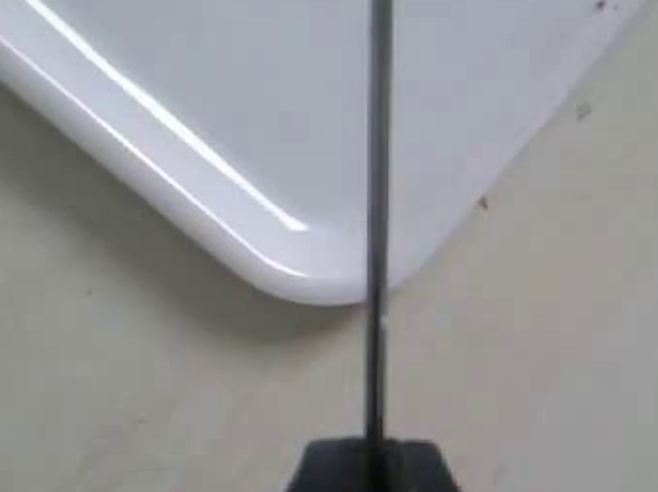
Q1. distance camera the surface at <40, 231>
A1. 0.199 m

Q2. Give the depth of the surface at <432, 205> relative to the camera.
A2. 0.213 m

Q3. Depth reading at the surface at <252, 442>?
A3. 0.213 m

Q4. If I'm looking through this camera, how far away is the surface at <262, 182>?
A4. 0.207 m

Q5. the depth at the surface at <532, 266>?
A5. 0.226 m

